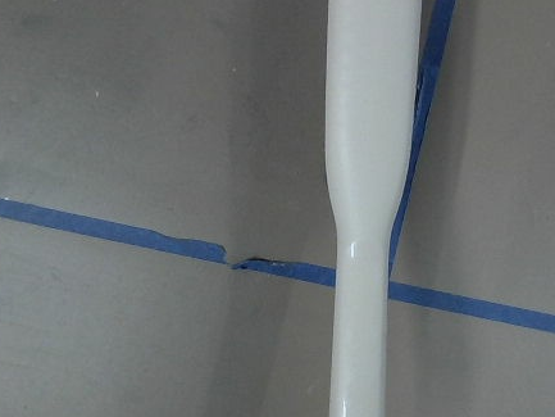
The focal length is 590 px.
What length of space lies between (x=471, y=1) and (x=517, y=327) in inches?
6.71

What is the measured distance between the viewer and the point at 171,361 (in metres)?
0.327

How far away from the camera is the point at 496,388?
1.027ft

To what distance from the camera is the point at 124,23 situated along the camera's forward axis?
12.03 inches

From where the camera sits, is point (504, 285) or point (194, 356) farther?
point (194, 356)

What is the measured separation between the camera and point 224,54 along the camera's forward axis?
0.303m

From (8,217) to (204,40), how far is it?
0.138 metres

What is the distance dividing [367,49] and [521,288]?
155 millimetres

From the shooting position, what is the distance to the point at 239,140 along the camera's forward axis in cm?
30.8

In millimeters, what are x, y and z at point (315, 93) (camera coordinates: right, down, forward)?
(20, -58, 301)

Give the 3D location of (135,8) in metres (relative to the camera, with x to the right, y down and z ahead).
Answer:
(-0.069, -0.098, 0.304)

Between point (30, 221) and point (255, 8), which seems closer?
point (255, 8)

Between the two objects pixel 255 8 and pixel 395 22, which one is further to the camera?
pixel 255 8

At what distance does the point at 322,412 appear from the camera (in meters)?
0.324

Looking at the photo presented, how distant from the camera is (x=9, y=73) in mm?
314

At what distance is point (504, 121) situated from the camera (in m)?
0.294

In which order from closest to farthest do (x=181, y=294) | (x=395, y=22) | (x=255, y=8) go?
(x=395, y=22), (x=255, y=8), (x=181, y=294)

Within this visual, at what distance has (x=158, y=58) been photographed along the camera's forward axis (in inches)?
12.06

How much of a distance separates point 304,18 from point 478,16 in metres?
0.086

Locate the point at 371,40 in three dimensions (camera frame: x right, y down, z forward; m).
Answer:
(0.038, -0.069, 0.244)

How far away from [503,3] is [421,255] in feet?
0.434

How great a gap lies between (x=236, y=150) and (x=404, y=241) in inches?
3.90

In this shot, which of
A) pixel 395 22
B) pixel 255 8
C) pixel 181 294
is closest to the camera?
pixel 395 22
